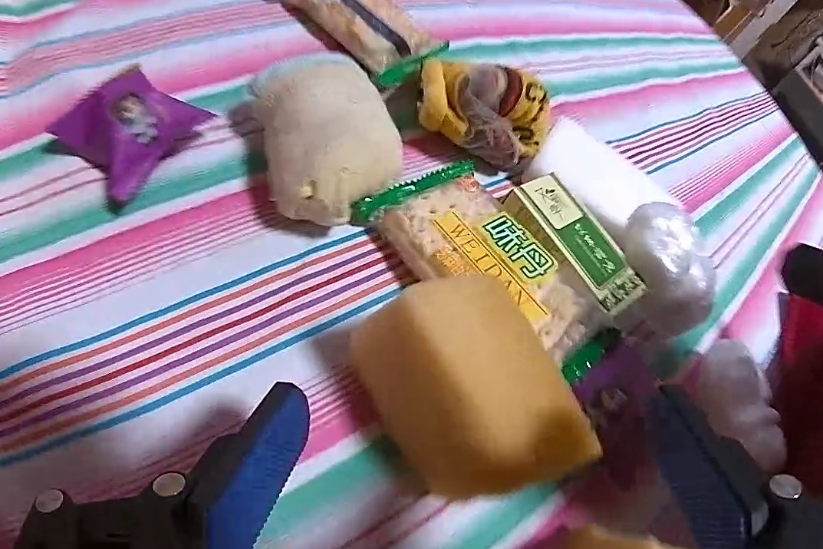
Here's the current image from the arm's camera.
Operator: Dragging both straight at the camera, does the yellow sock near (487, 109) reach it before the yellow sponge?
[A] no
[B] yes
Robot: A
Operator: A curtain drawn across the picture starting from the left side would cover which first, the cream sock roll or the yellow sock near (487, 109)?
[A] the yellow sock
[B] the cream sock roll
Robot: B
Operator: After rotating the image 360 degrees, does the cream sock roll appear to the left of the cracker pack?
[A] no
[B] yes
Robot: B
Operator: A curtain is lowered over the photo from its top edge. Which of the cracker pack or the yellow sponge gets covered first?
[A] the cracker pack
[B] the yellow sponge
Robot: A
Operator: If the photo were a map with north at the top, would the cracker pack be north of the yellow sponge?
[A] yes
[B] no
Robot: A
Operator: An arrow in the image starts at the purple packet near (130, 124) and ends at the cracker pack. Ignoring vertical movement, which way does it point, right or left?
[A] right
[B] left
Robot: A
